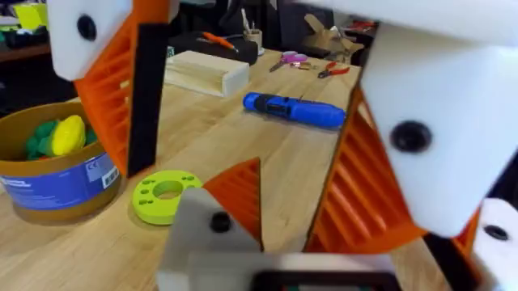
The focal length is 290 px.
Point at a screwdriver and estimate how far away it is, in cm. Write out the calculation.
Location: (295, 109)
Endpoints: (291, 121), (295, 98)
Span in pixels = √((295 - 291)² + (121 - 98)²) = 23 px
Actual span ≈ 4.8 cm
Depth = focal length · actual span / span in pixels = 290 · 4.8 / 23 = 60.5 cm
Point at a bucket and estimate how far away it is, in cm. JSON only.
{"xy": [48, 173], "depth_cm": 30.1}
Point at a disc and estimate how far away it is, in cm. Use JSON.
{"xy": [166, 194], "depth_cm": 39.6}
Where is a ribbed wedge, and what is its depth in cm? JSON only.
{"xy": [236, 198], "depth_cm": 14.0}
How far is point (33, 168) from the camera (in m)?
0.292
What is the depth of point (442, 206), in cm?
10.1
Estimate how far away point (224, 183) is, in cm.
14.3
